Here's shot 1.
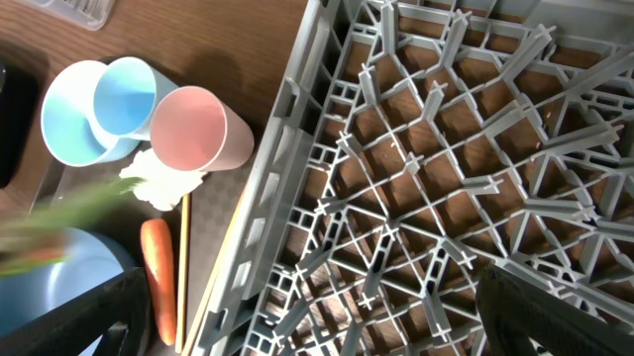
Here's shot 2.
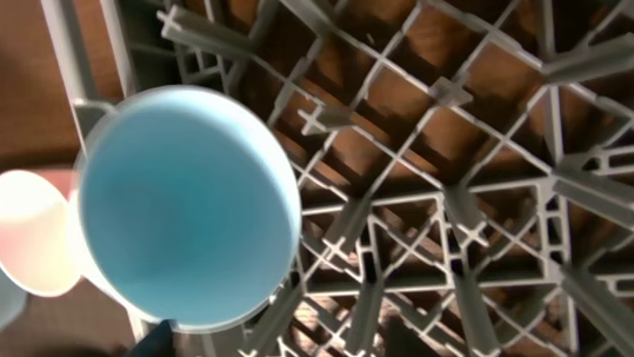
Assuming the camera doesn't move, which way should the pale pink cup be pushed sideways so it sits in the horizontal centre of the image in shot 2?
right
